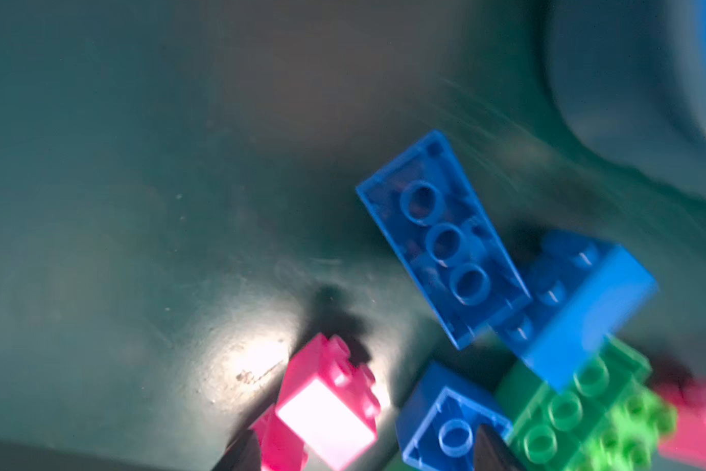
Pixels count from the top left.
If the blue brick seen at (420,199) slid into the green lego seen at (556,419), which way would the green lego seen at (556,419) get knocked from the camera's view, left or right?
Right.
Would a block dropped immediately to the image-right of the blue brick seen at (420,199) crowd the space between the blue brick seen at (420,199) and the green lego seen at (556,419)?
Yes.
